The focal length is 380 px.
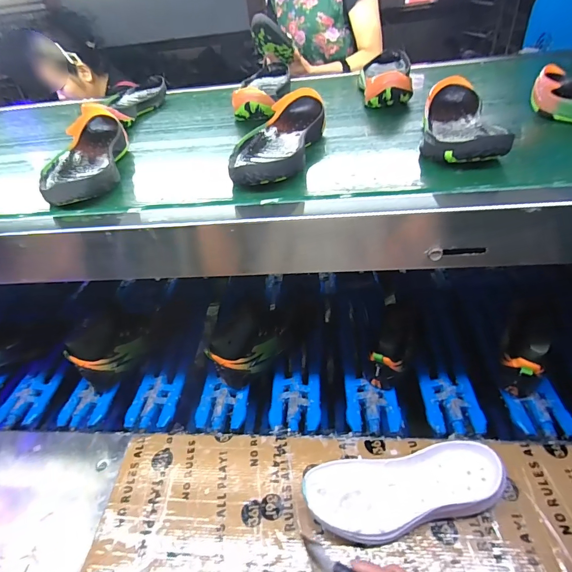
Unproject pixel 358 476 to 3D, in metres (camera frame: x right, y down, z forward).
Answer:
(0.105, 0.275, 0.552)

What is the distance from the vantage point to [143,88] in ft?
3.102

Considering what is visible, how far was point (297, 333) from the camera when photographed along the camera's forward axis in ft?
2.573

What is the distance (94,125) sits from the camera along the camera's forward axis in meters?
0.665

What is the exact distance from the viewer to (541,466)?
56.9cm

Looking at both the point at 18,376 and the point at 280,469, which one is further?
the point at 18,376

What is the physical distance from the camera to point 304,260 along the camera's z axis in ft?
3.339

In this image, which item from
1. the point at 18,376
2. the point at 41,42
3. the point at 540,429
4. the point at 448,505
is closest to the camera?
the point at 448,505

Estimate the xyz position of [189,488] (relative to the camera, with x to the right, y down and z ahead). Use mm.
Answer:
(-149, 311, 583)

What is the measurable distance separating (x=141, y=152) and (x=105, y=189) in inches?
7.01

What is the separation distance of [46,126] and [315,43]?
89.9 centimetres

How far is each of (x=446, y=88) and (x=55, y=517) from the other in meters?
0.916

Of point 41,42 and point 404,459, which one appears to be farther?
point 41,42

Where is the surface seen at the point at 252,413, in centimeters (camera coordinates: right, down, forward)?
(-8.3, 31.2, 93.1)

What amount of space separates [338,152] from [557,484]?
57.6cm

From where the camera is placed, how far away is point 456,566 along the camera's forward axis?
0.486 meters

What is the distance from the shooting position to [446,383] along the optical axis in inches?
28.99

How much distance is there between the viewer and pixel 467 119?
56.4 centimetres

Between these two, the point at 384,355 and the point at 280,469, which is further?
the point at 384,355

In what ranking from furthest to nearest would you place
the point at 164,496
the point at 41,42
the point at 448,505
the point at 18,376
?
the point at 41,42
the point at 18,376
the point at 164,496
the point at 448,505

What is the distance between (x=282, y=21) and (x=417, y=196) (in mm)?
1123

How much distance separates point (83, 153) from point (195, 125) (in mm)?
230

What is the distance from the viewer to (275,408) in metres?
0.724
